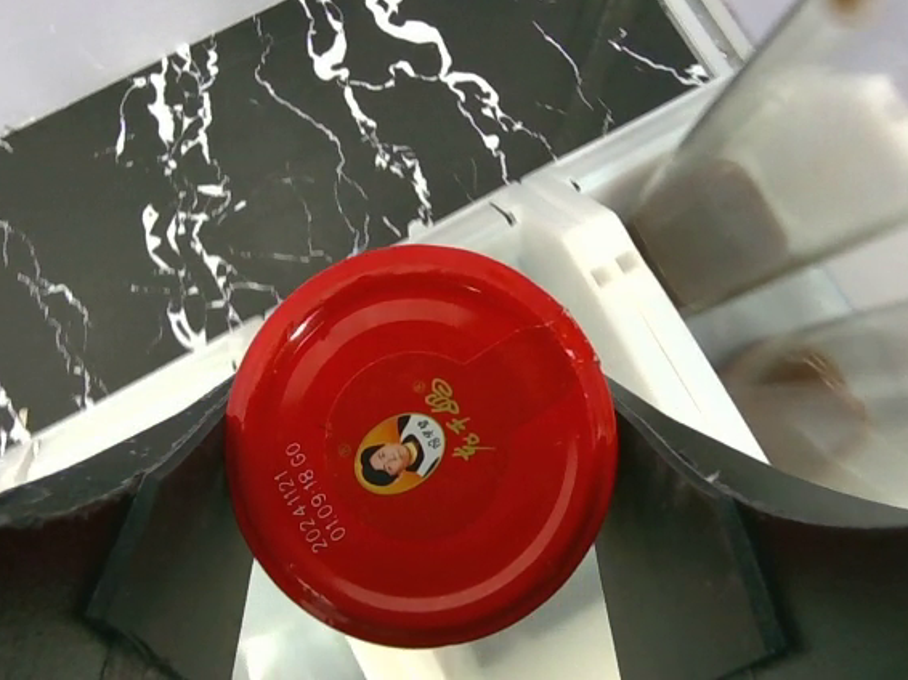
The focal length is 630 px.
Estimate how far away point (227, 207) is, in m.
0.30
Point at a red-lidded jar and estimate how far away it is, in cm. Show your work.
Position in the image: (422, 446)
Edges: (421, 246), (421, 647)
Size in the image = 647 - 246 = 401 px
Physical size: about 6.7 cm
Depth = focal length * physical size / size in the image = 630 * 6.7 / 401 = 10.5 cm
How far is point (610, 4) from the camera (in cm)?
31.7
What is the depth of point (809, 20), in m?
0.12
